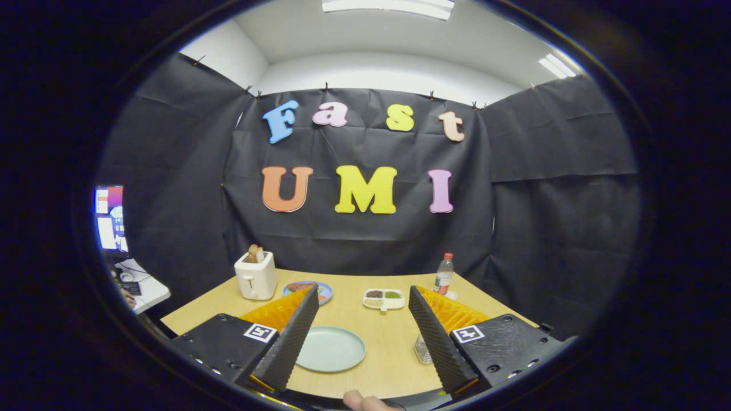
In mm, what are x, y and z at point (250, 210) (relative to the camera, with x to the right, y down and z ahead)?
(-705, 9, 918)

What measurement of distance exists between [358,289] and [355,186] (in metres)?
0.617

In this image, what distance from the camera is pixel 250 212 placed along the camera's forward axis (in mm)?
917

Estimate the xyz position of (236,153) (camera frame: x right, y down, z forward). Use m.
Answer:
(-0.842, -0.404, 0.865)

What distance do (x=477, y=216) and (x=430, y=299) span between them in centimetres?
110.6

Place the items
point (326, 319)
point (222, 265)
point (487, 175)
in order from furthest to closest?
1. point (487, 175)
2. point (222, 265)
3. point (326, 319)

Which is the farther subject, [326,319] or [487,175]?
[487,175]

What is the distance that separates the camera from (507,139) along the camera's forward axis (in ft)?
2.858

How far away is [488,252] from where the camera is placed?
0.998 meters

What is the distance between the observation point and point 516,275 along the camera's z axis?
29.23 inches

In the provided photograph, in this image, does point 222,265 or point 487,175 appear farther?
point 487,175

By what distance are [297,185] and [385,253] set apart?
67.4 cm

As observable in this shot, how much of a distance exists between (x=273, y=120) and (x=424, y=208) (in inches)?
45.88

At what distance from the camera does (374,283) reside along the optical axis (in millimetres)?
802

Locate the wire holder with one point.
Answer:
(423,349)

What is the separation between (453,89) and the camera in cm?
108.0

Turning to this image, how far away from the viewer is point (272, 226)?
3.131 ft

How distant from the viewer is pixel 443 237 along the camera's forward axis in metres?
1.055
